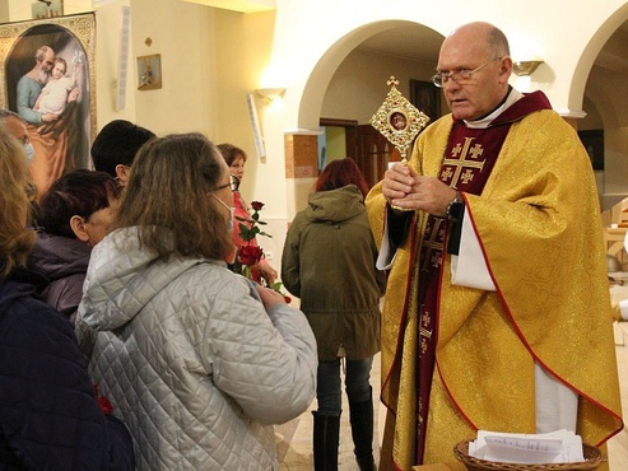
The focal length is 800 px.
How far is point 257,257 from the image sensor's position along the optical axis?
285 cm

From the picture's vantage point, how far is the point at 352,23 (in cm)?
869

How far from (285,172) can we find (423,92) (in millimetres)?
4782

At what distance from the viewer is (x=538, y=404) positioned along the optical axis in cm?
245

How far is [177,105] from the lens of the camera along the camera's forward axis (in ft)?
31.5

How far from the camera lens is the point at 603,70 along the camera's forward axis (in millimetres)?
14917

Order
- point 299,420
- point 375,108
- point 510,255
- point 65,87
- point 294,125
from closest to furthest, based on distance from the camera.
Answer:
1. point 510,255
2. point 299,420
3. point 65,87
4. point 294,125
5. point 375,108

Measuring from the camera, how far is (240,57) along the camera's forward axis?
946 centimetres

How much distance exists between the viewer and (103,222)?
232cm

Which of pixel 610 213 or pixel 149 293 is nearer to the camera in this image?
pixel 149 293

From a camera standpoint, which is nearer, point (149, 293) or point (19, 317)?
point (19, 317)

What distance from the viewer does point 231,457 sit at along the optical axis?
67.9 inches

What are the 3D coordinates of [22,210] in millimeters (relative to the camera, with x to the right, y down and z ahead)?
(-522, -44, 1415)

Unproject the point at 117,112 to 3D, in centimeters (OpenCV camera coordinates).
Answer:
(-174, -109, 704)

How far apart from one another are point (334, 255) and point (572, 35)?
4897 millimetres

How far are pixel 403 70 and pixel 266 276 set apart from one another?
9.84m

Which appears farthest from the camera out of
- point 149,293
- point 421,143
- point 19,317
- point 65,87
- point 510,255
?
point 65,87

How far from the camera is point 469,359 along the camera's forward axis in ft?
8.11

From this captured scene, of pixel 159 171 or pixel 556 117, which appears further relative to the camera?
pixel 556 117

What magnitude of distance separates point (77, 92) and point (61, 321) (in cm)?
514

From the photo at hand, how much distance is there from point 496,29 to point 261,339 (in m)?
1.34

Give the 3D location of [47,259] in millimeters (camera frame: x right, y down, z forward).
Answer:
(-747, 66, 2219)

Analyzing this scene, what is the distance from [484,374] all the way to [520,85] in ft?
18.9
